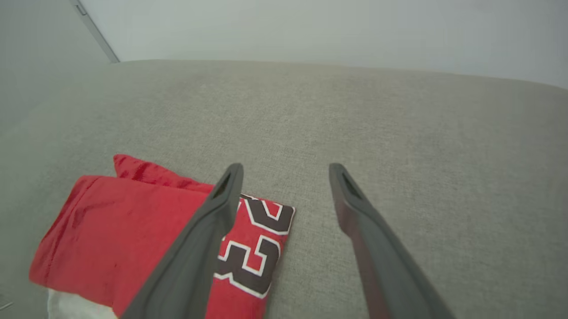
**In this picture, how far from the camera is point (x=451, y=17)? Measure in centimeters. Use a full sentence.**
The camera is separated from point (x=451, y=17) by 43.2 cm.

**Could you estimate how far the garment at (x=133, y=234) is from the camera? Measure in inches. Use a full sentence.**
The camera sees the garment at (x=133, y=234) at a depth of 7.6 in.

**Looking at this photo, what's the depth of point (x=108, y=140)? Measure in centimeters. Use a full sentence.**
The depth of point (x=108, y=140) is 32.4 cm.

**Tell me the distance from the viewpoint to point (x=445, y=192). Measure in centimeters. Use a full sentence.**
Along the camera's viewing axis, point (x=445, y=192) is 21.2 cm out.

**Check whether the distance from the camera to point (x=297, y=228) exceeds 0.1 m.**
Yes

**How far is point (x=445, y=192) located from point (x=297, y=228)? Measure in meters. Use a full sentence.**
A straight line from point (x=445, y=192) to point (x=297, y=228) would be 0.151 m long.

